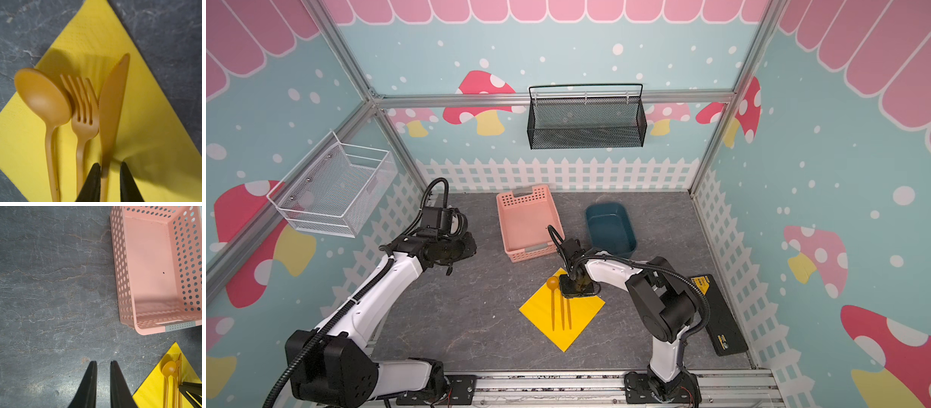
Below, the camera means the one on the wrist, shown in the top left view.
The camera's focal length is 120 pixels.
Work out how far the gripper fingertips are from the paper napkin at [155, 148]. Report lengths in mm. A rough figure will do.
The gap is 40 mm.
